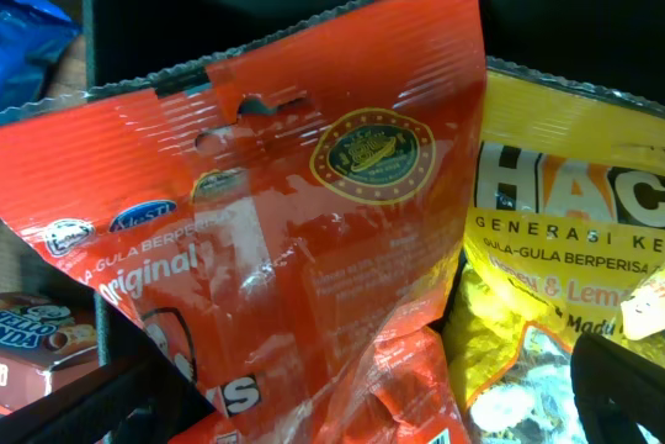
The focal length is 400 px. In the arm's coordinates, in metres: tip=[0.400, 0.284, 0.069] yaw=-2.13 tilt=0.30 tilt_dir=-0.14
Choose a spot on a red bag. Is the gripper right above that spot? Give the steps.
Red bag: at (260, 250)
Going straight down, the gripper lands at: (393, 276)
Offset right in the picture ≈ -0.024 m
Offset up in the picture ≈ 0.029 m
Picture right, in the arm's axes = (cos(yaw), sin(yaw)) = (cos(-2.13), sin(-2.13)) = (-0.531, -0.848)
Picture up, in the arm's axes = (-sin(yaw), cos(yaw)) = (0.848, -0.531)
Move = offset right · picture right + offset up · picture up = -0.024 · (-0.531, -0.848) + 0.029 · (0.848, -0.531) = (0.037, 0.005) m
Goal = tip + move = (0.400, 0.284) + (0.037, 0.005) = (0.437, 0.289) m
Length of the move = √(0.037² + 0.005²) = 0.037 m
Lined up (within 0.02 m)? 0.037 ≥ 0.02, so no
